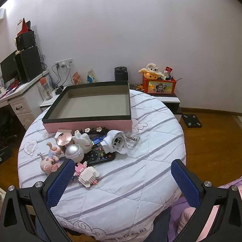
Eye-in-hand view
Input: Which is the more faraway one, the white plug-in adapter at pixel (116, 142) or the pink-and-white block-built model at pixel (86, 172)? Answer in JSON.
Output: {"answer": "white plug-in adapter"}
Input: How far off is the white plug-in adapter at pixel (116, 142) from point (126, 137)? I need it in millimetres. No need to be exact. Answer in JSON.
Output: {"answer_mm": 54}
Input: Which of point (73, 146) and point (126, 137) is the camera farther from? Answer in JSON.
Output: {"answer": "point (126, 137)"}
Input: What's the z-distance of point (83, 155) from the camera? I need it in millimetres. No need to be exact. Answer in JSON.
Output: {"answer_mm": 236}
Input: Point (204, 158) and point (90, 175): which one is nearer to the camera? Answer in JSON.
Output: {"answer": "point (90, 175)"}
